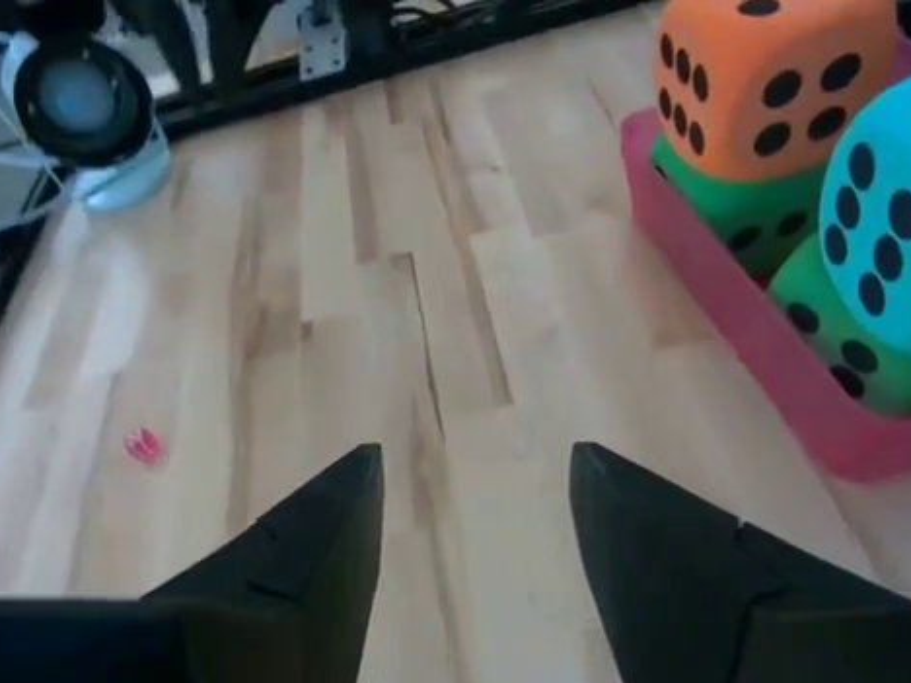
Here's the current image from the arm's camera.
Input: Am I, at my fingertips, closer than 0.3 m to the green die at pixel (x=865, y=335)?
[A] Yes
[B] No
Output: A
